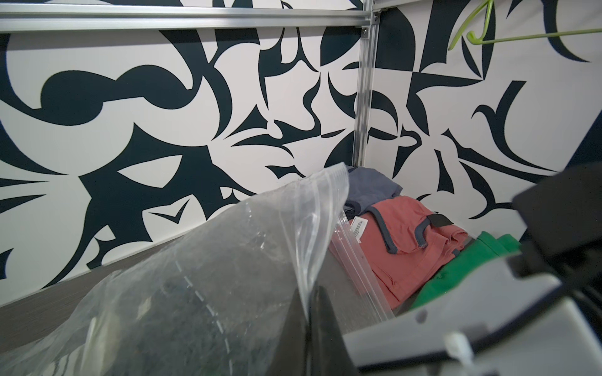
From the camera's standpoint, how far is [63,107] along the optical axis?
0.35m

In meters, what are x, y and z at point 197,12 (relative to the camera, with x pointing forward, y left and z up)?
(0.384, 0.198, 0.291)

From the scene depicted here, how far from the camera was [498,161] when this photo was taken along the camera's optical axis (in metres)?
0.47

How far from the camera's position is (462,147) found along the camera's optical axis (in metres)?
0.53

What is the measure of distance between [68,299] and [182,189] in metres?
0.25

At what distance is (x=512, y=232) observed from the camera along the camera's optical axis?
19.10 inches

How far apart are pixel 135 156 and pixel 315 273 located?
19.23 inches

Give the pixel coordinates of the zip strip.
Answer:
(362, 260)

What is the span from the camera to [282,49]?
0.52 metres

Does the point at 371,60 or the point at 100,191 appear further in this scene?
the point at 371,60

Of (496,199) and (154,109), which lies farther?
(496,199)

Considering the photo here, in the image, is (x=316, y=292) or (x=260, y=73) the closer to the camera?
(x=316, y=292)

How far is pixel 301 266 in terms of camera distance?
0.10 m

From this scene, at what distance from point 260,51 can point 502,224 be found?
68.7 cm

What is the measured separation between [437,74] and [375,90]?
19.7 centimetres

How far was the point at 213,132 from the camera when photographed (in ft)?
1.63

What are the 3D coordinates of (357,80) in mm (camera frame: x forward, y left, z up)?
(695, -173, 315)

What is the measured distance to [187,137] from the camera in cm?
46.8
